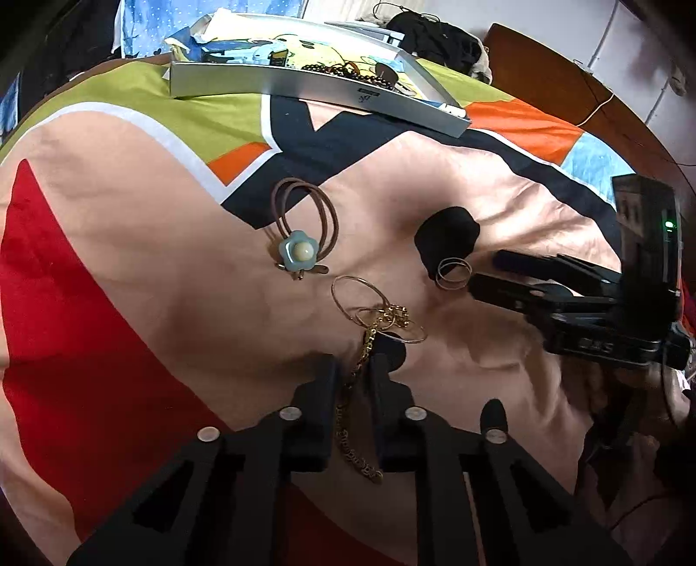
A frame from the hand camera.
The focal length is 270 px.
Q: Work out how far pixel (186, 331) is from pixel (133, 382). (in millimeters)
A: About 40 mm apart.
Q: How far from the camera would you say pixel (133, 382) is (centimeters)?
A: Looks like 9.1 cm.
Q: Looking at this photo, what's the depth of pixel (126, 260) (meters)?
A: About 0.118 m.
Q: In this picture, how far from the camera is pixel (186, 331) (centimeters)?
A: I'd say 11.6 cm.
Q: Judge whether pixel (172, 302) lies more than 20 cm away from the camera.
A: No
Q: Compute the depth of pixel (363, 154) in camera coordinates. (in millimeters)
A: Looks like 210 mm.
